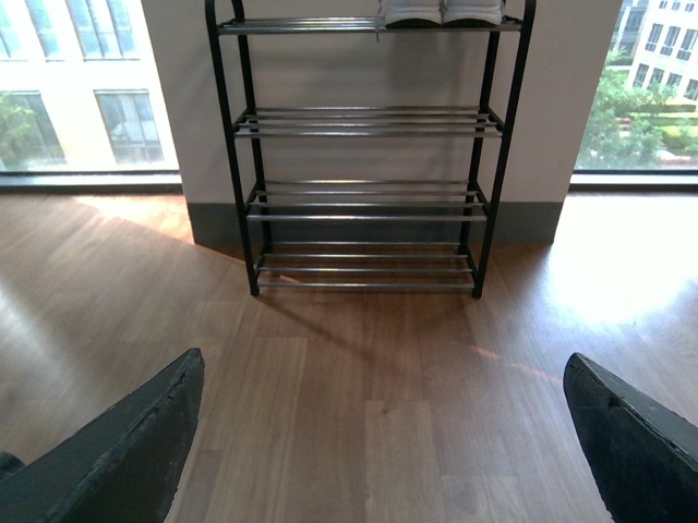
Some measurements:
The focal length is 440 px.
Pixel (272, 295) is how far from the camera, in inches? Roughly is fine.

It's about 38 in away.

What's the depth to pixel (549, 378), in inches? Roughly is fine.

That's 30 in.

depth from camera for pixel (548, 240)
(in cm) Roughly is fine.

It's roughly 115 cm from the lens.

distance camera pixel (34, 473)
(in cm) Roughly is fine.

I'd say 6 cm.

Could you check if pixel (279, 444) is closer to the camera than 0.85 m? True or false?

True.

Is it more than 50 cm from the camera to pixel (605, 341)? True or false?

True.

